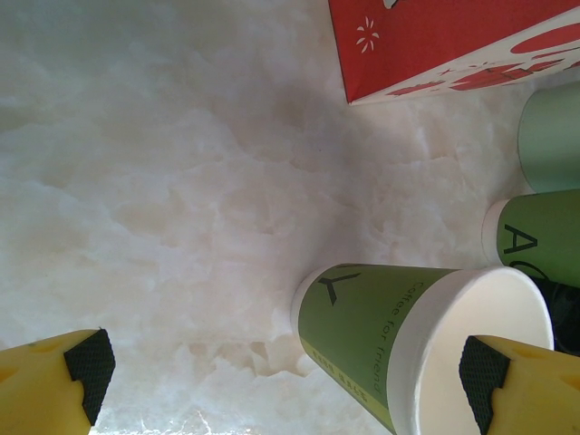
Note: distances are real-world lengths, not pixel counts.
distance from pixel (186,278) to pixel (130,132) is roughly 7.9 cm
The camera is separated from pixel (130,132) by 17.5 cm.
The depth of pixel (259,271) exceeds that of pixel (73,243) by 4.5 cm.
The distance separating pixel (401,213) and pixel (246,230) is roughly 12.2 cm.
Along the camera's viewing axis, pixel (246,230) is 20.5 cm out.
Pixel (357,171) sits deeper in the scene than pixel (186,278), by 5.1 cm.
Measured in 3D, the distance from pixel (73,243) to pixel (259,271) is 9.7 cm.
